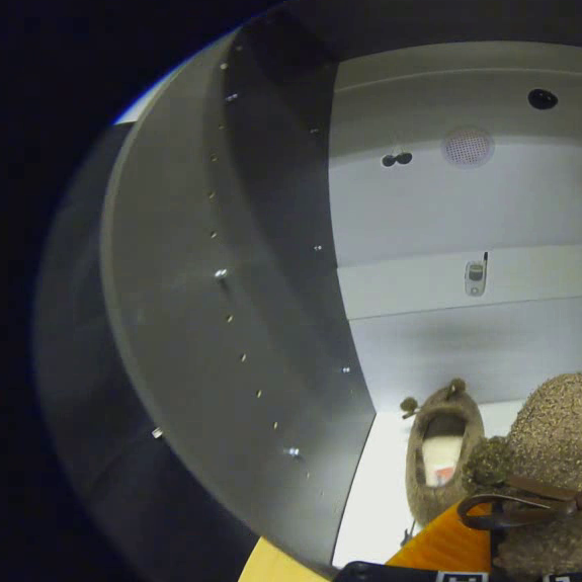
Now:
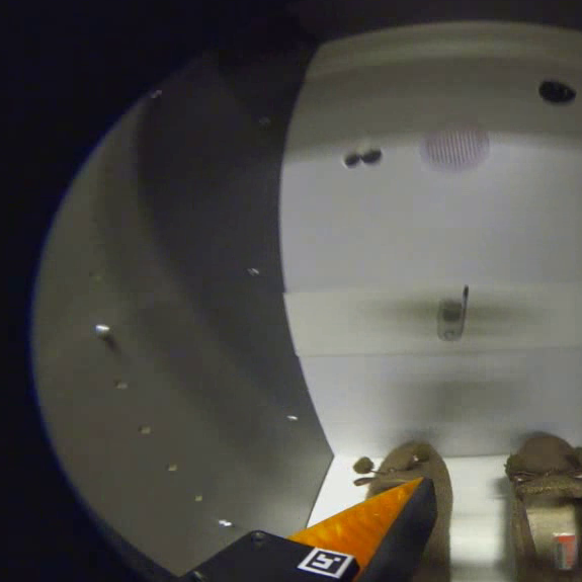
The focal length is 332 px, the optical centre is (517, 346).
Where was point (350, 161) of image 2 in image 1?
[387, 162]
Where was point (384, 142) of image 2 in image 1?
[412, 146]
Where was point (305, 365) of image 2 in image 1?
[355, 326]
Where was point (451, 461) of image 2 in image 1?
[479, 396]
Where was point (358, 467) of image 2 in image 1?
[404, 405]
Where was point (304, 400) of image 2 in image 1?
[352, 356]
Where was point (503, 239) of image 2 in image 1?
[512, 215]
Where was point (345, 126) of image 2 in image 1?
[379, 133]
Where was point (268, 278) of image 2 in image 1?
[326, 255]
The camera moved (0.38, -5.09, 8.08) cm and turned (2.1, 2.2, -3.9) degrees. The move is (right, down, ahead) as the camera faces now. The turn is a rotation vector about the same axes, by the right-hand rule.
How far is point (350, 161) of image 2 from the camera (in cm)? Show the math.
Match in image 1: (387, 162)
Lens distortion: too large to triangulate
Depth by eye ≈ 22.6 cm
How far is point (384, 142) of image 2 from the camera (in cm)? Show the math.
Match in image 1: (412, 146)
Lens distortion: too large to triangulate
Depth by eye ≈ 22.5 cm
